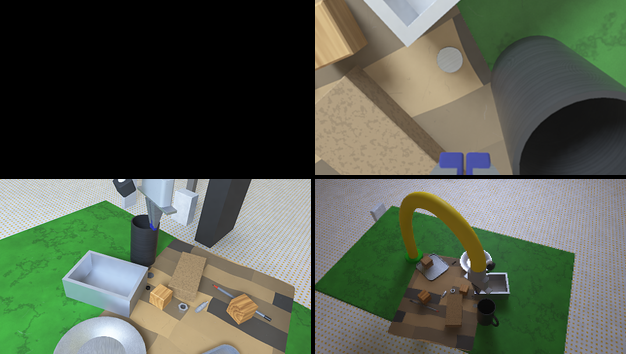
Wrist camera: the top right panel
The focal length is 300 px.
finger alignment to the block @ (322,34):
Left 9 centimetres; up 3 centimetres.
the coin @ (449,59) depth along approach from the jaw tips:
13 centimetres.
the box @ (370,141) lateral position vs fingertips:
Left 7 centimetres.
